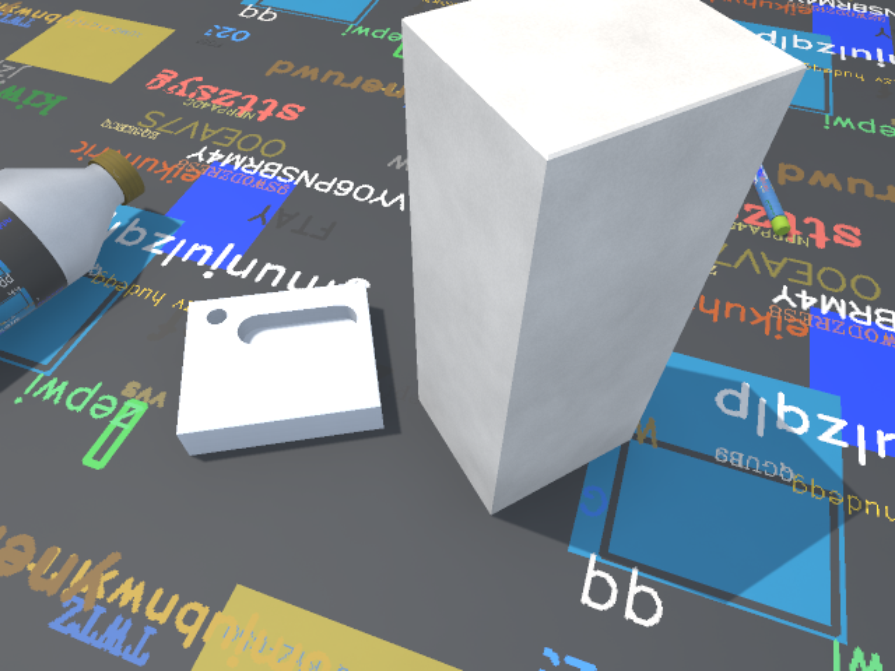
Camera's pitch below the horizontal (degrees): 52
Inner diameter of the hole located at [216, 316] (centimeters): 1.0
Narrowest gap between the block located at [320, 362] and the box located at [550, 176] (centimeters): 1.9
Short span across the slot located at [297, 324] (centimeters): 1.9
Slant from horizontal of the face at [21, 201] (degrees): 28
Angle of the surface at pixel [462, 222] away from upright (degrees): 0
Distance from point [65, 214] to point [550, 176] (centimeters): 29.5
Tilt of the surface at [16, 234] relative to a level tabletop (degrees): 48
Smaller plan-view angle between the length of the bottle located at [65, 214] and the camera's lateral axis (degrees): 56
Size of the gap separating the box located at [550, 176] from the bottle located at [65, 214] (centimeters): 19.5
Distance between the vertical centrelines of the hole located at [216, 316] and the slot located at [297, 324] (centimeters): 4.3
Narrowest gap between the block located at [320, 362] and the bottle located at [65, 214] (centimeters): 6.5
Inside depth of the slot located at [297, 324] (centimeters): 1.1
